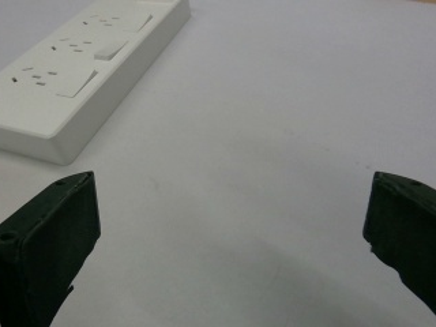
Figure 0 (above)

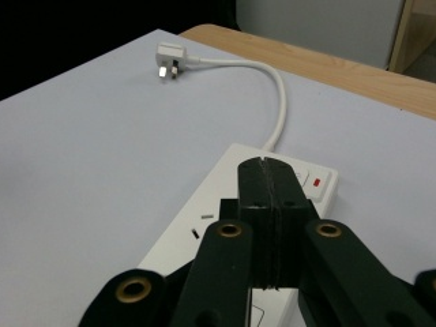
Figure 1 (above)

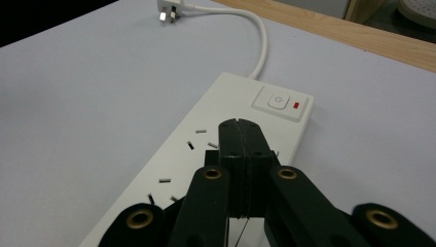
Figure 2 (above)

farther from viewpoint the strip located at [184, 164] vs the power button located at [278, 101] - The power button.
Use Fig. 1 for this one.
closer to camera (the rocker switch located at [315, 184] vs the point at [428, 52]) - The rocker switch located at [315, 184].
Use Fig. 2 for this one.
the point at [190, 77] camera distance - 25 centimeters.
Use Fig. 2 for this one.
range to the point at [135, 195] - 14 centimeters.
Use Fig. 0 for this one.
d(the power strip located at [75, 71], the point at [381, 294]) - 22 centimeters.
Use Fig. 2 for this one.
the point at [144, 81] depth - 25 centimeters.
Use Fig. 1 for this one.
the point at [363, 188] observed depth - 21 centimeters.
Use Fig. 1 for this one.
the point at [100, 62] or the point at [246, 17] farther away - The point at [246, 17].
